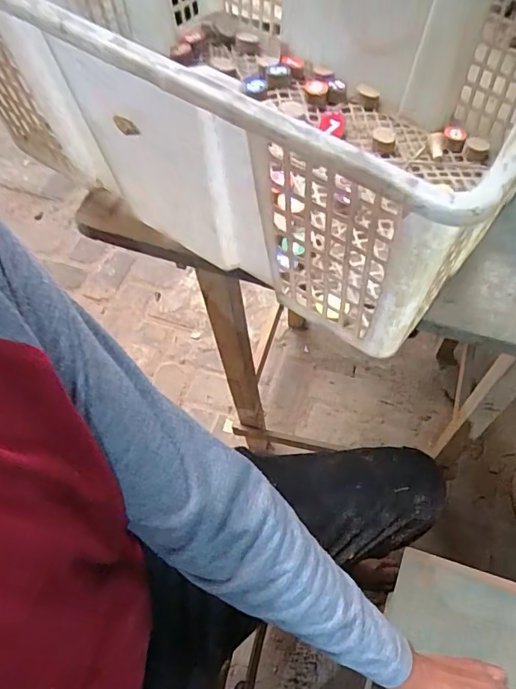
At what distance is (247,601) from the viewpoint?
356mm

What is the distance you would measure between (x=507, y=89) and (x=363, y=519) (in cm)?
45.6

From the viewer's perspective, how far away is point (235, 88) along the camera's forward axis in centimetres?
27.5

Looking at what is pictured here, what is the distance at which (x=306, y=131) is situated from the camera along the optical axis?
251 mm

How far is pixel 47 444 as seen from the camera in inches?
9.14

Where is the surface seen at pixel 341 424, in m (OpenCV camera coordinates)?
(0.223, 0.222, 1.195)

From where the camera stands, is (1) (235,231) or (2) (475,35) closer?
(1) (235,231)

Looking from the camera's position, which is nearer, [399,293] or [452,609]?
[399,293]

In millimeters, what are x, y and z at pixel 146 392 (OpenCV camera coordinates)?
(-65, 35, 302)

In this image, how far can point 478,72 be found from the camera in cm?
49.6

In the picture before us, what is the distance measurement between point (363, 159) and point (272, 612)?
1.084 feet

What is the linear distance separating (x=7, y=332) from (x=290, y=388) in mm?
1063

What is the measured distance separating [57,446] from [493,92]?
50.6 cm

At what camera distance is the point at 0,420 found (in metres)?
0.216

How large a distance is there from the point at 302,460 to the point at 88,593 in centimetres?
32.2

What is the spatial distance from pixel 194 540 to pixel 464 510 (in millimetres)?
959

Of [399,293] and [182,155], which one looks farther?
[182,155]

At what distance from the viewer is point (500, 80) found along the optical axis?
0.485 m

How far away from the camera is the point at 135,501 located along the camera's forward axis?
0.964ft

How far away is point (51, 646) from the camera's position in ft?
0.796

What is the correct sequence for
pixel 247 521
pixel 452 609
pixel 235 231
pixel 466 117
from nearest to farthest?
pixel 247 521 → pixel 235 231 → pixel 452 609 → pixel 466 117

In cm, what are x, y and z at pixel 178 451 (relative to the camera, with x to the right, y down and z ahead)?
(-4.9, 7.4, 30.7)

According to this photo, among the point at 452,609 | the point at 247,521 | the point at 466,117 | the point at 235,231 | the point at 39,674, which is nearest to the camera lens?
the point at 39,674
